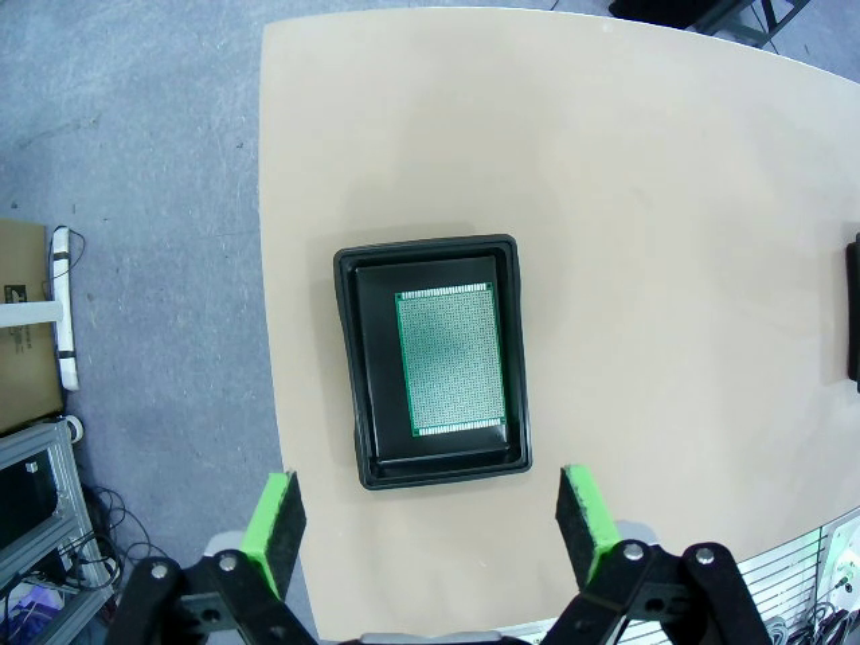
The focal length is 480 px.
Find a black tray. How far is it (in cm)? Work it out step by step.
Location: (413, 442)
Edges: (423, 241), (449, 480)
Apparent size = √((449 - 423)² + (480 - 241)²) = 240 px
Actual size ≈ 18.9 cm
Depth = focal length × actual size / apparent size = 480 × 18.9 / 240 = 37.8 cm
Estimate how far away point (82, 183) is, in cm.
116.3
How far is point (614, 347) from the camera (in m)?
0.41
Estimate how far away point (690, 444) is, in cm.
42.2
